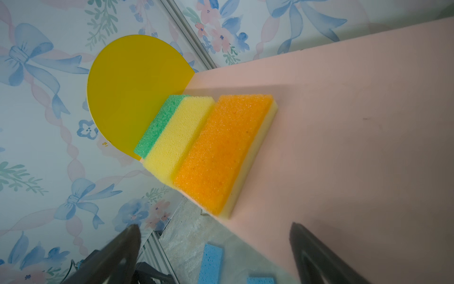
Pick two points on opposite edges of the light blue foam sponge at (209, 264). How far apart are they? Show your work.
Physical span: about 7.0 cm
Edges: (201, 263), (221, 267)
Span in the image = sqrt((221 - 201)^2 + (267 - 263)^2) = 20 px
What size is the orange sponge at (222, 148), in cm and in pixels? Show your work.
Physical span: about 11.3 cm
Edges: (198, 204), (247, 95)
Span in the image = sqrt((247 - 198)^2 + (204 - 95)^2) = 120 px
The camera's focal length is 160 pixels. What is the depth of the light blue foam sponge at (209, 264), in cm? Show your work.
Depth = focal length * physical span / span in the image = 160 * 7.0 / 20 = 56.0 cm
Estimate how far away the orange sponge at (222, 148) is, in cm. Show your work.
Depth = focal length * physical span / span in the image = 160 * 11.3 / 120 = 15.1 cm
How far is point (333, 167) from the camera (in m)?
0.111
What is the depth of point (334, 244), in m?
0.093
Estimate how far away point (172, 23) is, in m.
0.586
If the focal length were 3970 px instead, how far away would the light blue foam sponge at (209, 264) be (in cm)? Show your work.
Depth = focal length * physical span / span in the image = 3970 * 7.0 / 20 = 1389.5 cm
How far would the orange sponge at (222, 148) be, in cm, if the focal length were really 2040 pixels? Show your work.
Depth = focal length * physical span / span in the image = 2040 * 11.3 / 120 = 192.1 cm
